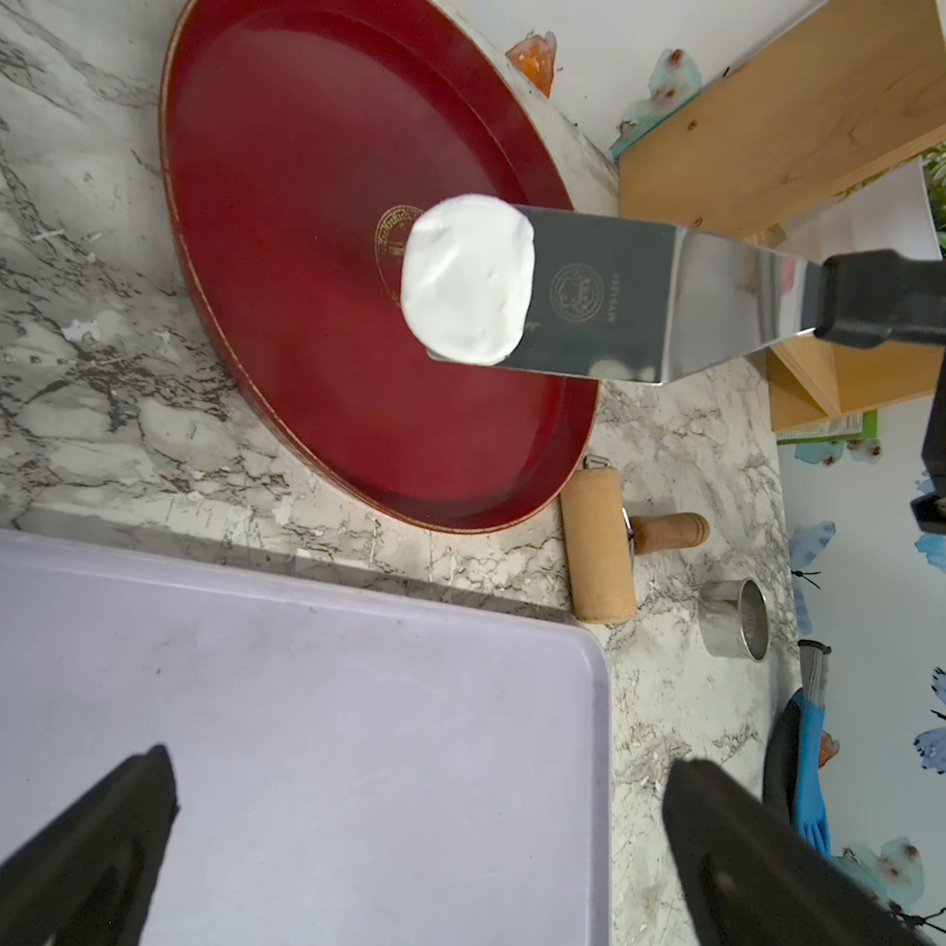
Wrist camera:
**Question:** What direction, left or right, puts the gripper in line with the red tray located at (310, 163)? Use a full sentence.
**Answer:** The red tray located at (310, 163) lies to the gripper's left.

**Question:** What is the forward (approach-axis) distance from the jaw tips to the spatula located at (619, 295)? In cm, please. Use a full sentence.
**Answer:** The spatula located at (619, 295) lies ahead of the gripper tips, along the gripper axis, by 13.3 cm.

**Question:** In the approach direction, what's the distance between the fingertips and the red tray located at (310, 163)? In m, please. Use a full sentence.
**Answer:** The remaining forward travel before the fingers are even with the red tray located at (310, 163) is 0.254 m.

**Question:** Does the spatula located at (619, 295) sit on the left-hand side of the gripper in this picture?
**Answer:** no

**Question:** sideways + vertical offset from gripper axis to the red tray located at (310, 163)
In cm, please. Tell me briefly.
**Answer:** Shift 5.5 cm left and 10.2 cm up.

